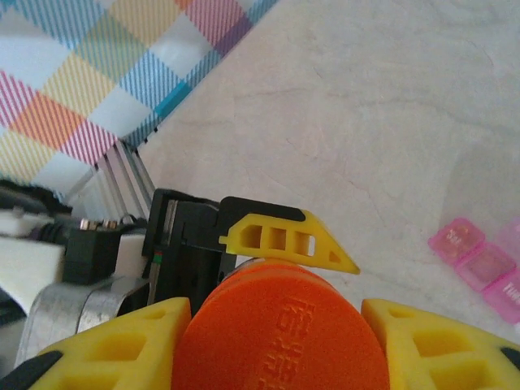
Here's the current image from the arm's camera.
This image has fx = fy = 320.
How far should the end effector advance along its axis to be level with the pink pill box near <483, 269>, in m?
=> Around 0.14 meters to go.
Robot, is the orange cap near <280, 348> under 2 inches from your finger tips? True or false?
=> true
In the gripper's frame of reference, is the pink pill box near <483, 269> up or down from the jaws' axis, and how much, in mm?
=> It's 98 millimeters down.
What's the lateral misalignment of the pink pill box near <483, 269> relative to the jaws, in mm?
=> Looks like 187 millimeters right.
